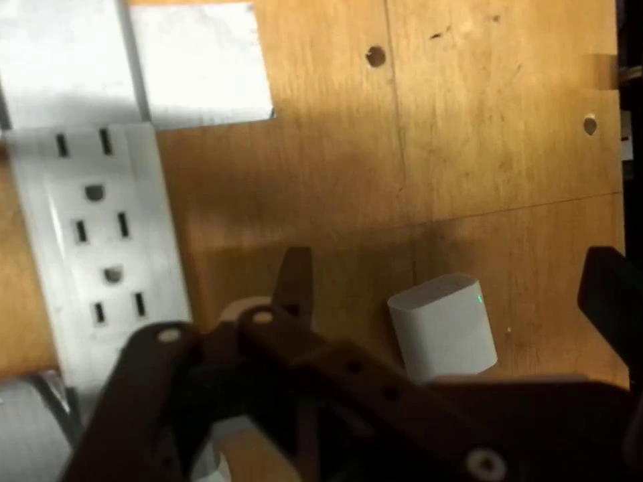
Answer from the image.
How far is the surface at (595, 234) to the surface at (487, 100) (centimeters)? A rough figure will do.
11 centimeters.
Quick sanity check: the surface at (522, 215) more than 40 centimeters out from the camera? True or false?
False.
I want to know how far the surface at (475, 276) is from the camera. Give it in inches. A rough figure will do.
10 inches.
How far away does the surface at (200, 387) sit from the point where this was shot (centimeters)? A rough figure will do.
11 centimeters.
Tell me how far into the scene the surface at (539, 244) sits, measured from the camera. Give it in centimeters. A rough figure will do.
27 centimeters.
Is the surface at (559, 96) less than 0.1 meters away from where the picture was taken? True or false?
False.
